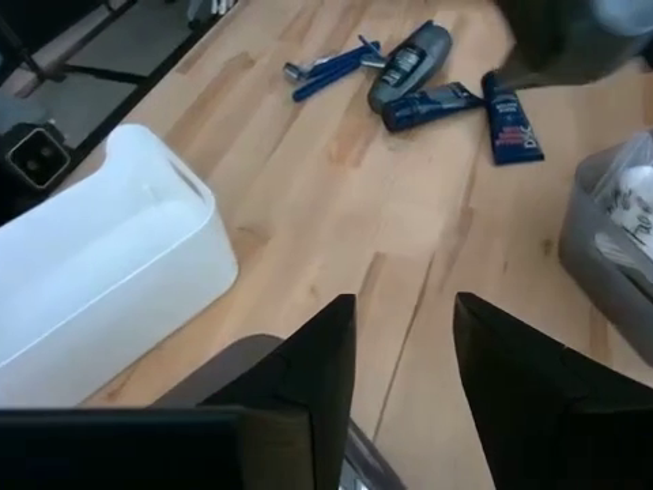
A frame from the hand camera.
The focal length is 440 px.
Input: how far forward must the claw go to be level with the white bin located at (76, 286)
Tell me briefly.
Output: The white bin is 8.8 inches ahead.
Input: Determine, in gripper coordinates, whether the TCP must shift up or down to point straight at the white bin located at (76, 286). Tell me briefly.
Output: Shift down.
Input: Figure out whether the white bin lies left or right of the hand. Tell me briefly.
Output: Easy: left.
